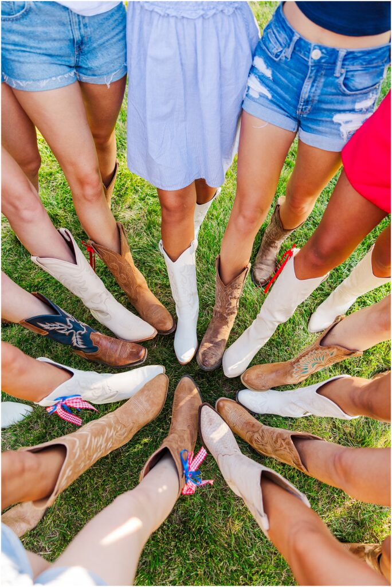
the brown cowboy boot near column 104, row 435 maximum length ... 36.1 centimeters.
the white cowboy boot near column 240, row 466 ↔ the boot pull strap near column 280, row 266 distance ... 51.9 centimeters.
